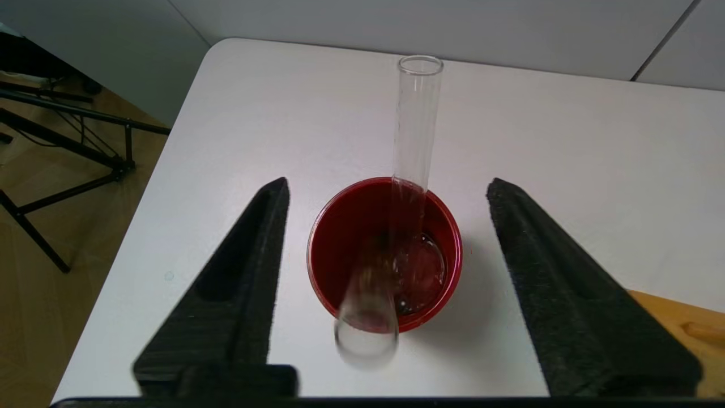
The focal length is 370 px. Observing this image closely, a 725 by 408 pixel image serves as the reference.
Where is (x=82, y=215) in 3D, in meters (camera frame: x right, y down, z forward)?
(-1.061, 0.055, 1.391)

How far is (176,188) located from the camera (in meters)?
0.347

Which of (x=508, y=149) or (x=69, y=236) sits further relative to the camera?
(x=69, y=236)

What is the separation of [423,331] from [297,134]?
0.200m

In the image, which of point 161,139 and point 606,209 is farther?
point 161,139

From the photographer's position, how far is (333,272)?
0.730 ft

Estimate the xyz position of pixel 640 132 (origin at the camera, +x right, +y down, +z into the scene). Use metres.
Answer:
(0.208, -0.051, 0.266)

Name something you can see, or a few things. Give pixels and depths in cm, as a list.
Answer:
- dark red cup [340, 238]: 22.9 cm

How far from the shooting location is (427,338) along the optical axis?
0.854 feet

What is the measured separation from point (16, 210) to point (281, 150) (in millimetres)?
1238

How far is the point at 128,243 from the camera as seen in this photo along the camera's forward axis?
0.342 metres

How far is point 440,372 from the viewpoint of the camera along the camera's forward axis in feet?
0.827

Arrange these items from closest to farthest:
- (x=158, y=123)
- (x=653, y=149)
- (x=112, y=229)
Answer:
(x=653, y=149)
(x=112, y=229)
(x=158, y=123)

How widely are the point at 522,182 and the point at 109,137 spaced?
165.9 cm

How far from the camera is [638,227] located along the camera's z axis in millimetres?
250

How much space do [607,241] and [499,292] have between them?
0.269 feet

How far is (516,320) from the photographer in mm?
252

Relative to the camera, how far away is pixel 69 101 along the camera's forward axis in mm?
1528
